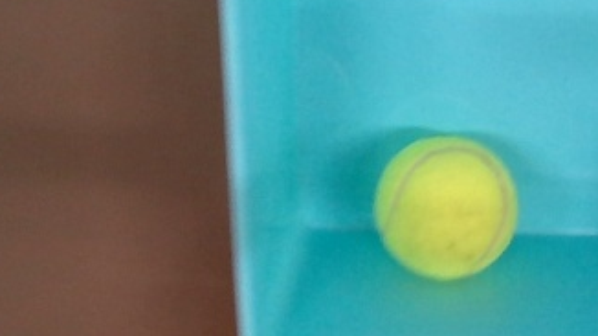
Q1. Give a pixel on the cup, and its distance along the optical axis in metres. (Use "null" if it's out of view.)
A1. null

